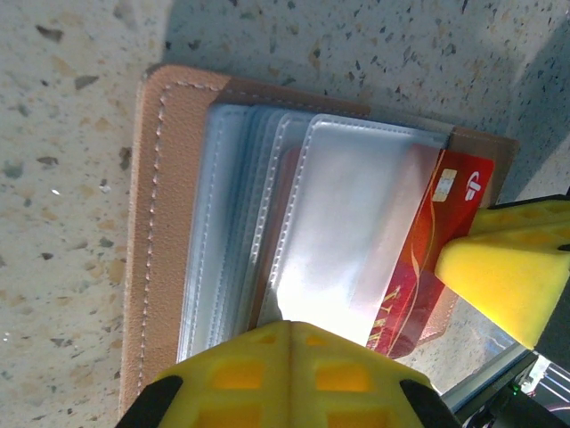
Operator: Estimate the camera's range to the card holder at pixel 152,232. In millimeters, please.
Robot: about 71 mm
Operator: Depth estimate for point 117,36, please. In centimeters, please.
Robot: about 5.6 cm
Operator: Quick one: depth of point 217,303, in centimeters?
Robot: about 8.5 cm
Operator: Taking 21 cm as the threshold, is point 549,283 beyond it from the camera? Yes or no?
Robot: no
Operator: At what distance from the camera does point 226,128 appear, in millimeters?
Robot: about 68 mm
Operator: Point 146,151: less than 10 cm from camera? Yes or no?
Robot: yes
